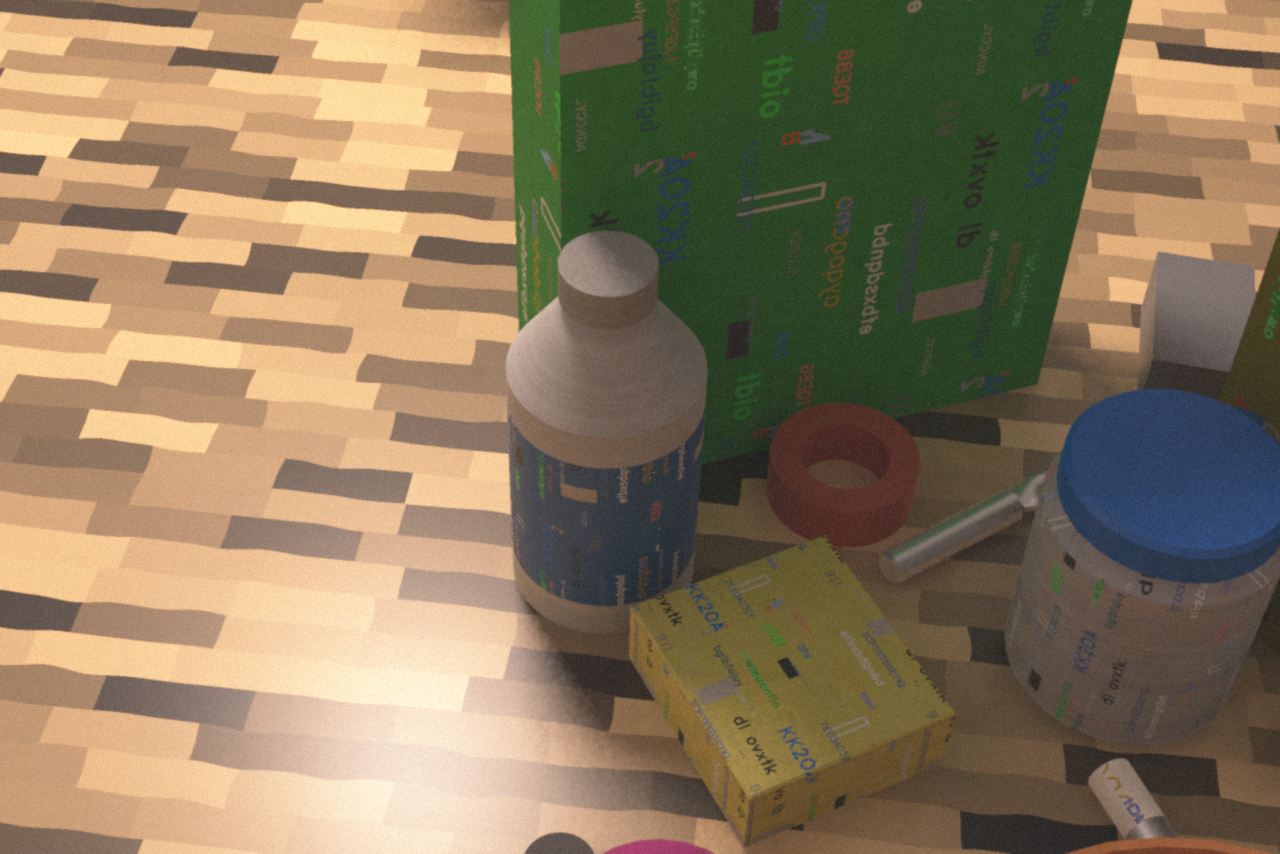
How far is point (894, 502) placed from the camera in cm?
65.2

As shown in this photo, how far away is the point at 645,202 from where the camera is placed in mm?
588

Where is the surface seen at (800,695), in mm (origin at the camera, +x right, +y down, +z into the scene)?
(50, 84, 581)

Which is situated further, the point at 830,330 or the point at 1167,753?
the point at 830,330

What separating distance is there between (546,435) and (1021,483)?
7.71 inches

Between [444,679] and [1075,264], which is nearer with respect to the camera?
[444,679]

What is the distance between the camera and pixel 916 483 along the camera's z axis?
663 millimetres

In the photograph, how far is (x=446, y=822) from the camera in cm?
57.9

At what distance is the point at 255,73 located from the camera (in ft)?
2.792

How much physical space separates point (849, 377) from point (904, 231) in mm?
67

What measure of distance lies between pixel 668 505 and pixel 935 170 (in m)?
0.144

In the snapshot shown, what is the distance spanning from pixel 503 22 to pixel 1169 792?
0.483m

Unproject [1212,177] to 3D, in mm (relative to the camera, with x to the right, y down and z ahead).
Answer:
(250, -109, 815)

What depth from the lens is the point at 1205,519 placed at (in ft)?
1.788

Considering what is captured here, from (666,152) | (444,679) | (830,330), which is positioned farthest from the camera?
(830,330)

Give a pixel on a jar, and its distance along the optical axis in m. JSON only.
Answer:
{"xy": [1147, 566], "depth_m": 0.544}

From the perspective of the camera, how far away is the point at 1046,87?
61.1 cm

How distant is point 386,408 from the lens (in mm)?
704
